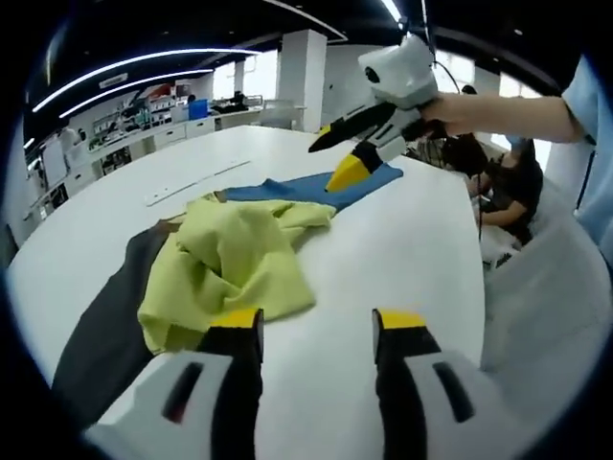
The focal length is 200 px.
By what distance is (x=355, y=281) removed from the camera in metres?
0.206

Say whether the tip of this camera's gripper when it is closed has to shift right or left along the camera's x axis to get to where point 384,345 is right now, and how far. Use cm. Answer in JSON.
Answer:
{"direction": "right", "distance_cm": 3.4}

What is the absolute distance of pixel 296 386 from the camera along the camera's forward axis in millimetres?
116

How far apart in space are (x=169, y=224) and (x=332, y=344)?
279 mm

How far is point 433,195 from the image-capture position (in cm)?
41.0

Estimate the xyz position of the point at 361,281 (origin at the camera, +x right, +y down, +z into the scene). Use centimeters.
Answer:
(4.9, 6.1, 20.7)

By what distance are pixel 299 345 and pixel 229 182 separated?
1.158 ft

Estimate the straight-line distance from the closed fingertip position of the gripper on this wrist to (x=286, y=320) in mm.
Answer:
59

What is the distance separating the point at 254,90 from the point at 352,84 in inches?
107.12

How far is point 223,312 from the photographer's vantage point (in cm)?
15.7

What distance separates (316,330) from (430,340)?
0.109 meters

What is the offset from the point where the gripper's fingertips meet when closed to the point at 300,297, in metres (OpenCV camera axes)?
(-0.012, 0.020, 0.059)

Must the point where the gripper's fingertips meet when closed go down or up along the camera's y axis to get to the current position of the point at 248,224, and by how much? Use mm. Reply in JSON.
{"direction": "up", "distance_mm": 50}

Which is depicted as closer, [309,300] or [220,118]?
[309,300]

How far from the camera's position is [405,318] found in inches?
3.68

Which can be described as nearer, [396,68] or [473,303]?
[396,68]

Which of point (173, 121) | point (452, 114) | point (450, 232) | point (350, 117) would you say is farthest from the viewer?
point (173, 121)

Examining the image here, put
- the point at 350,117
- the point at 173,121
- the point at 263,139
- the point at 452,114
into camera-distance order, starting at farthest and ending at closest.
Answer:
the point at 173,121 → the point at 263,139 → the point at 350,117 → the point at 452,114

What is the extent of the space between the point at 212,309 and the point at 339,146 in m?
0.658

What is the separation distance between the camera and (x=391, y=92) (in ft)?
0.548

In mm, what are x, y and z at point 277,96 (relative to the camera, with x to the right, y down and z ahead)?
(-912, -3024, 4042)

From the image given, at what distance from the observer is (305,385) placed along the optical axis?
11.7 centimetres

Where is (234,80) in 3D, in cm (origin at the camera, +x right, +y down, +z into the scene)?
(-252.8, -445.7, 470.5)

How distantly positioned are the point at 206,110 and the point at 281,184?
245.3 centimetres

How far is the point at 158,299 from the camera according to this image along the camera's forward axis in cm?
10.4

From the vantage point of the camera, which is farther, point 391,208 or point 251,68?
point 251,68

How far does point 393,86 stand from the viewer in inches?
6.28
